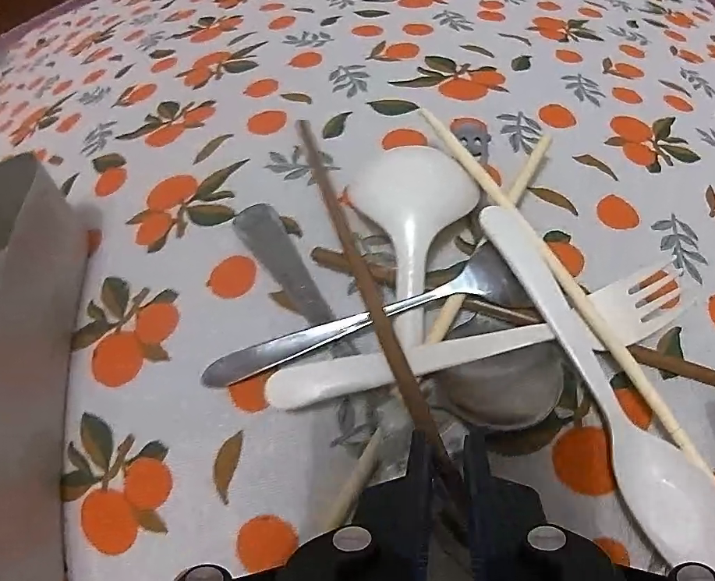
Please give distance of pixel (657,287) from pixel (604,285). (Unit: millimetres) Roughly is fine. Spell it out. Twenty-five millimetres
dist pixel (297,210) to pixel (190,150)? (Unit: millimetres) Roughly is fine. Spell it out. Eighty-six millimetres
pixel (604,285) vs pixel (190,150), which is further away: Pixel (190,150)
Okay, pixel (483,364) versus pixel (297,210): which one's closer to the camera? Pixel (483,364)
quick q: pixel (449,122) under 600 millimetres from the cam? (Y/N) Y
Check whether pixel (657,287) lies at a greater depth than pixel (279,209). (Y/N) N
